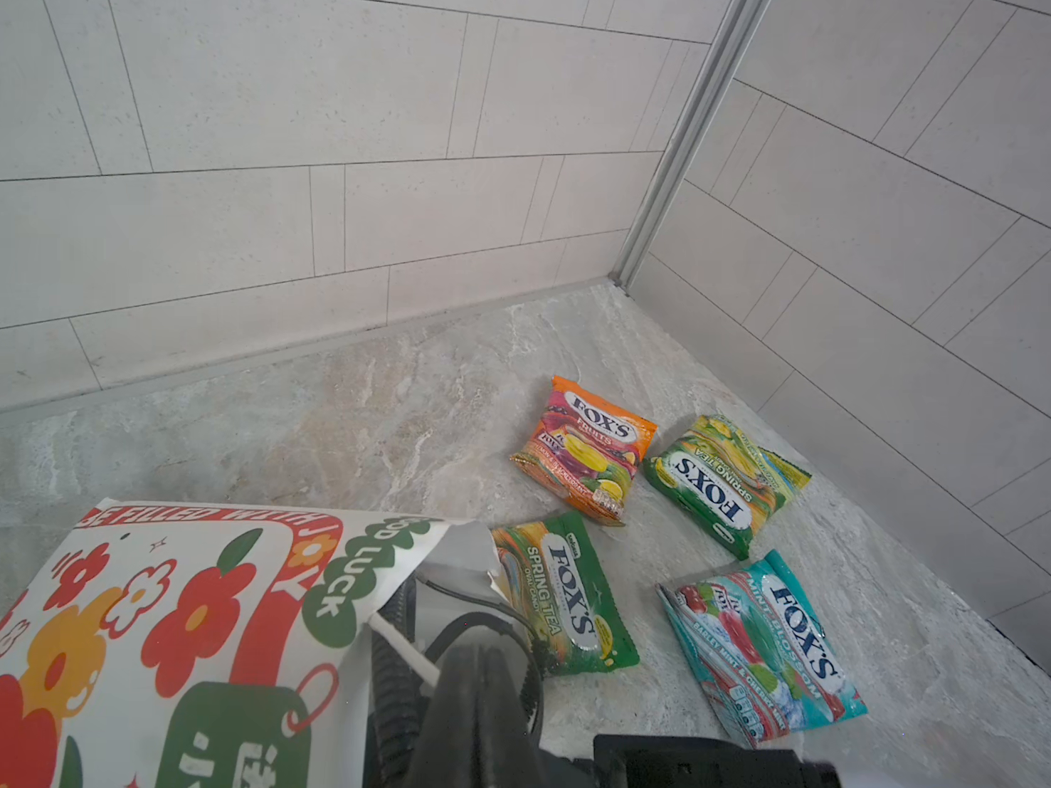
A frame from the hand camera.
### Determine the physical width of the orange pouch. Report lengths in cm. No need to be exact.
12

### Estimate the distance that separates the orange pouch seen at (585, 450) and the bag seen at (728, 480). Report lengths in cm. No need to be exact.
17

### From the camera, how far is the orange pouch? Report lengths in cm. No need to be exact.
55

